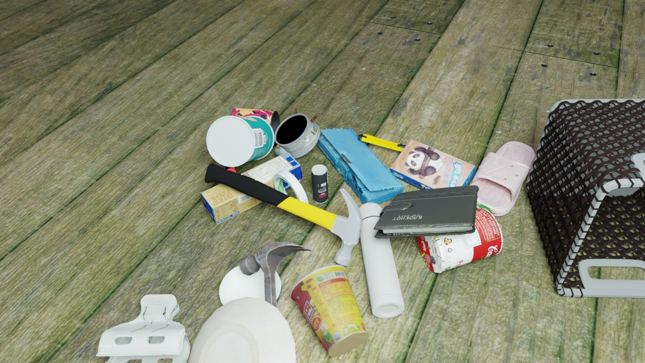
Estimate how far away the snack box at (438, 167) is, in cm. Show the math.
Edge pixels: (397, 156), (467, 185)
Physical span parallel to the image plane ≈ 15.6 cm
Span in the image = √((467 - 397)² + (185 - 156)²) = 76 px
Focal length ≈ 460 px
Depth = focal length · physical span / span in the image = 460 · 15.6 / 76 = 94.4 cm
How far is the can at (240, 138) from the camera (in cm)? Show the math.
Edge pixels: (205, 140), (274, 140)
Physical span parallel to the image plane ≈ 14.4 cm
Span in the image = 274 - 205 = 69 px
Depth = focal length · physical span / span in the image = 460 · 14.4 / 69 = 96.0 cm
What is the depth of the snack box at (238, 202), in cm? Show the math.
Edge pixels: (206, 209), (299, 163)
Physical span parallel to the image plane ≈ 21.4 cm
Span in the image = √((299 - 206)² + (209 - 163)²) = 104 px
Depth = focal length · physical span / span in the image = 460 · 21.4 / 104 = 94.7 cm
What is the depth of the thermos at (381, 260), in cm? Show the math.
Edge pixels: (369, 202), (390, 317)
Physical span parallel to the image plane ≈ 20.6 cm
Span in the image = √((390 - 369)² + (317 - 202)²) = 117 px
Depth = focal length · physical span / span in the image = 460 · 20.6 / 117 = 81.0 cm
